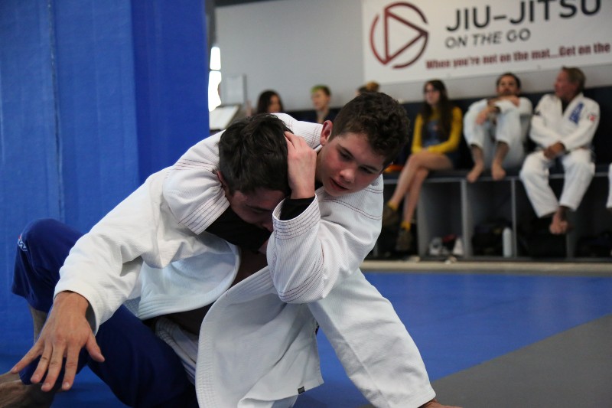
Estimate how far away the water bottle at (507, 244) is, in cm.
695.7
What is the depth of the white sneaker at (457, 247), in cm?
724.8
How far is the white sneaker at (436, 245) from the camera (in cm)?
737.9
